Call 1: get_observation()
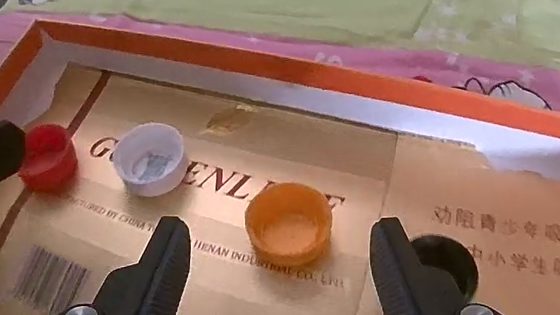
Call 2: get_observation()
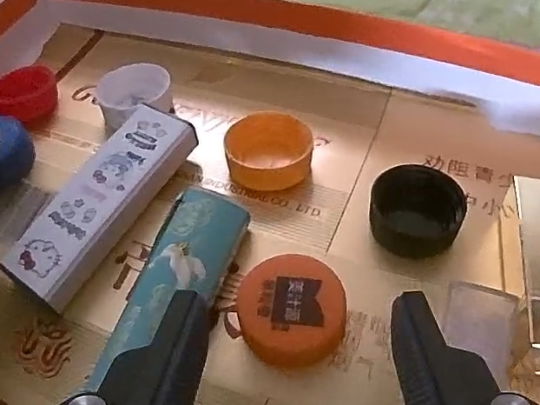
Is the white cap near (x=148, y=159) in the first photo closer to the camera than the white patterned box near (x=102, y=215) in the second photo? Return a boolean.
False
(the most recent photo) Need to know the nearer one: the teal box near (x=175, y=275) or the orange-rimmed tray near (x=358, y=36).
teal box
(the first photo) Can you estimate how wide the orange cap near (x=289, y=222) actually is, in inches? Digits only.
1.2
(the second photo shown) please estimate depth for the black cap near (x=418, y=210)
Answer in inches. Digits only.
6.5
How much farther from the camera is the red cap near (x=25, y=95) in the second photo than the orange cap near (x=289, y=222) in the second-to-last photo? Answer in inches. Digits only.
1.8
